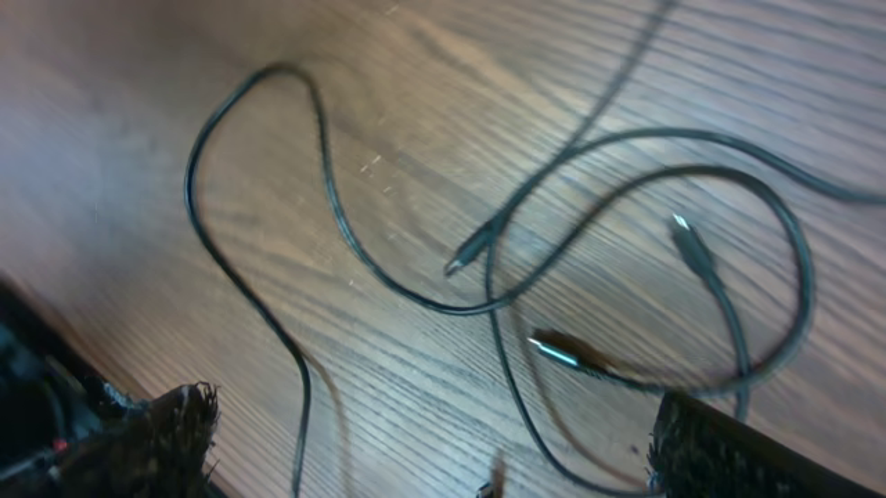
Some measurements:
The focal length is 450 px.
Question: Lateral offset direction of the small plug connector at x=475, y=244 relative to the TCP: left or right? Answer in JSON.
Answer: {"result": "right"}

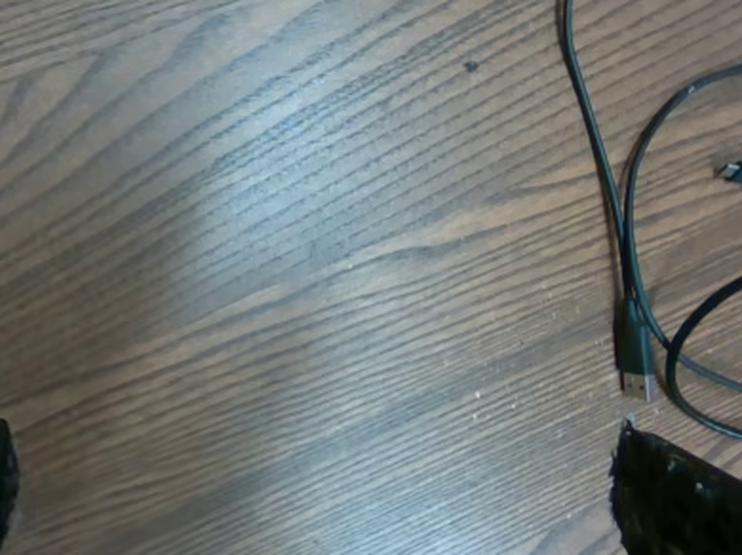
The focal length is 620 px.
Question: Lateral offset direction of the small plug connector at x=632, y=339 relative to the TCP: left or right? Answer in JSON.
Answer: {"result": "right"}

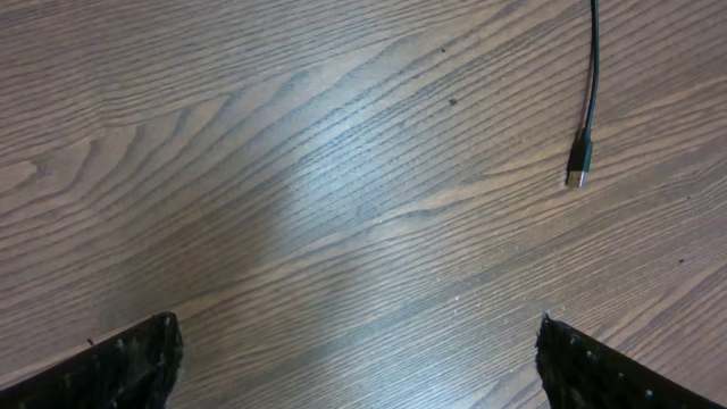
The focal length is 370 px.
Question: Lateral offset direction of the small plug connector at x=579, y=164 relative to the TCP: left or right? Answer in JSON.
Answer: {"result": "right"}

